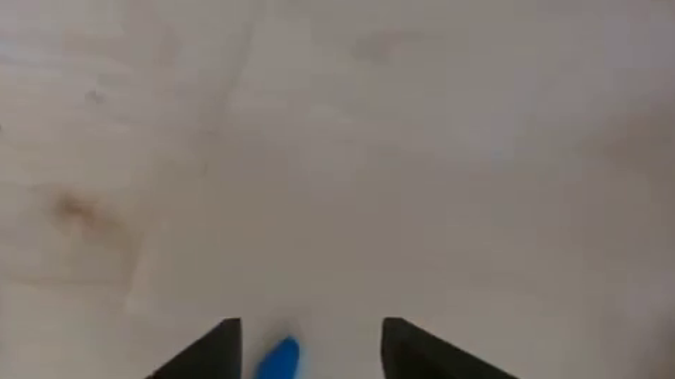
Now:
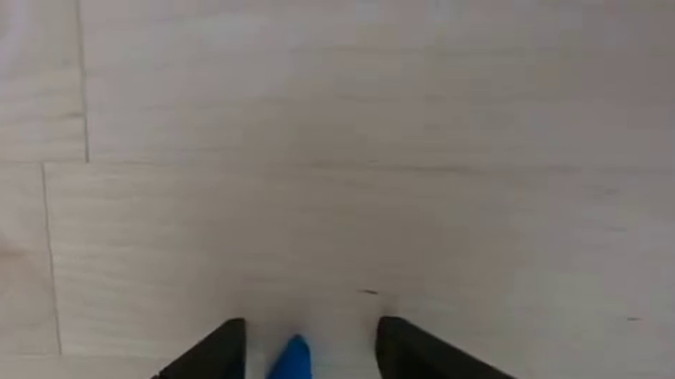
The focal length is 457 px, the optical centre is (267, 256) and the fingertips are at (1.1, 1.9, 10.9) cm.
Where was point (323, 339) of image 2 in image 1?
[311, 339]
